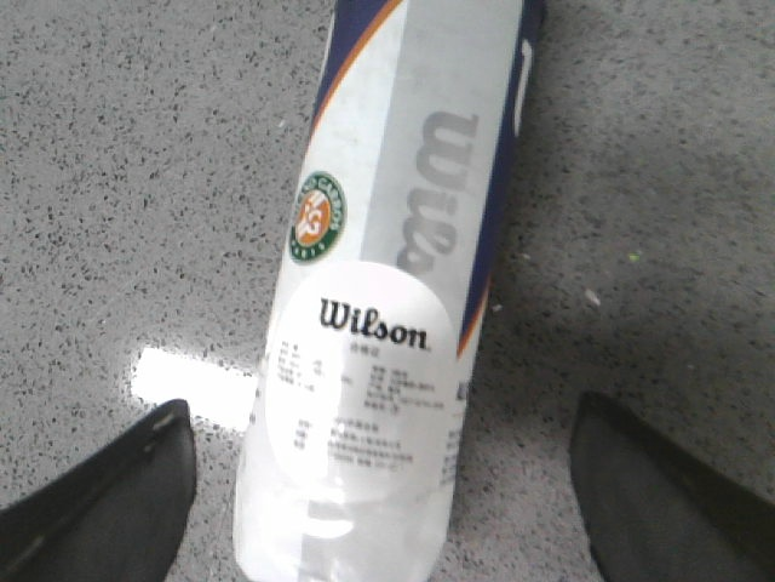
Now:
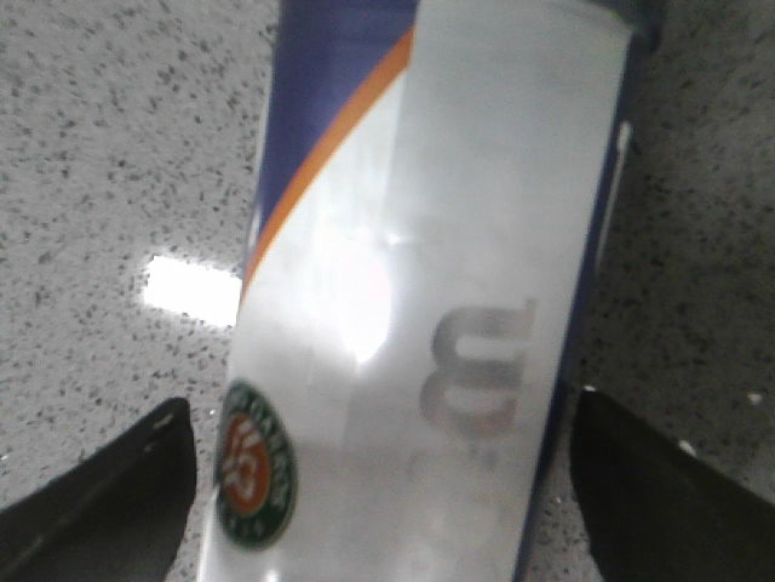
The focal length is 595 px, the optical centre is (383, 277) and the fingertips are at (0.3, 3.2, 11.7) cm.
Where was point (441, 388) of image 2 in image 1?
[427, 155]
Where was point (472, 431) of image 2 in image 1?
[446, 181]
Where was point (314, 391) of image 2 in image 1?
[357, 162]
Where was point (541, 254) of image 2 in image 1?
[481, 92]
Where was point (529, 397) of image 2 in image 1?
[476, 170]
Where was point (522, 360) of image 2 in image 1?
[470, 149]
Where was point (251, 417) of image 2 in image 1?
[318, 189]
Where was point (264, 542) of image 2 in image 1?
[324, 253]
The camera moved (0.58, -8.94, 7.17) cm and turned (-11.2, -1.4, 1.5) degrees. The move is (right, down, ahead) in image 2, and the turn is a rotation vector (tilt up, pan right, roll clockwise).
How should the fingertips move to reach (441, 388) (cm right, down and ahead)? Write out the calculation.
Same point in image 1: (427, 155)
Lens distortion: small
Corrected for the turn = (427, 155) rotated by (11.2, 1.4, -1.5) degrees = (440, 25)
Disparity in y = 25 - 388 = -363 px
Pixels from centre = 25 - 277 = -252 px
Depth = (focal length * move down - pixels from centre * move ahead) / disparity = (595 * (-8.94) - (-252) * 7.17) / (-363) = (-5319.3 - (-1806.84)) / (-363) = -3512.46 / (-363) = 9.7 cm
Right of the camera = (x - centre x) * depth / focal length = (441 - 383) * 9.7 / 595 = 0.9 cm
Down from the camera = (y - centre y) * depth / focal length = (388 - 277) * 9.7 / 595 = 1.8 cm
Offset = (right, down, depth) - fingertips = (0.9, 1.8, 9.7) - (0.3, 3.2, 11.7) = (0.6, -1.4, -2.0) cm
Between the fingers? no
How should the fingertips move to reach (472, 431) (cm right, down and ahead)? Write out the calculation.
Same point in image 1: (446, 181)
Lens distortion: small
Corrected for the turn = (446, 181) rotated by (11.2, 1.4, -1.5) degrees = (460, 54)
Disparity in y = 54 - 431 = -377 px
Pixels from centre = 54 - 277 = -223 px
Depth = (focal length * move down - pixels from centre * move ahead) / disparity = (595 * (-8.94) - (-223) * 7.17) / (-377) = (-5319.3 - (-1598.91)) / (-377) = -3720.39 / (-377) = 9.9 cm
Right of the camera = (x - centre x) * depth / focal length = (472 - 383) * 9.9 / 595 = 1.5 cm
Down from the camera = (y - centre y) * depth / focal length = (431 - 277) * 9.9 / 595 = 2.6 cm
Offset = (right, down, depth) - fingertips = (1.5, 2.6, 9.9) - (0.3, 3.2, 11.7) = (1.2, -0.6, -1.8) cm
Between the fingers? maybe
